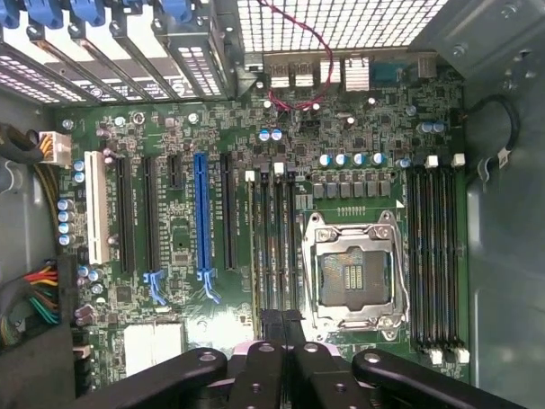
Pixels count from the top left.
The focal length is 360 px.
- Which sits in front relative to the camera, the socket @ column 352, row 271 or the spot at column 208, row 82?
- the spot at column 208, row 82
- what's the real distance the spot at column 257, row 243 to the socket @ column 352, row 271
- 7.7 cm
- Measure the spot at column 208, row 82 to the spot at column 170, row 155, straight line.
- 6.5 cm
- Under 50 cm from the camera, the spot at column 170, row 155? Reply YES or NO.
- YES
